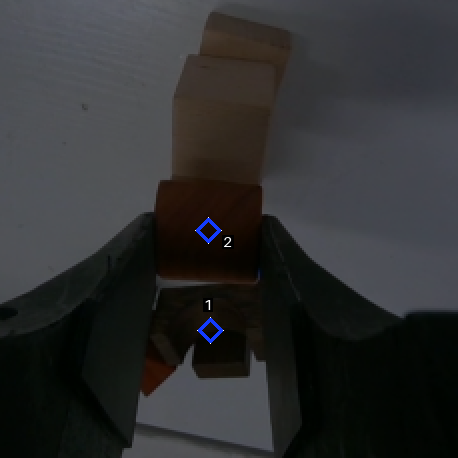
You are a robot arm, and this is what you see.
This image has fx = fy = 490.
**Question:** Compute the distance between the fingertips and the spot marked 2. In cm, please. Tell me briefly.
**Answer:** The fingertips are 0.9 cm from the spot marked 2.

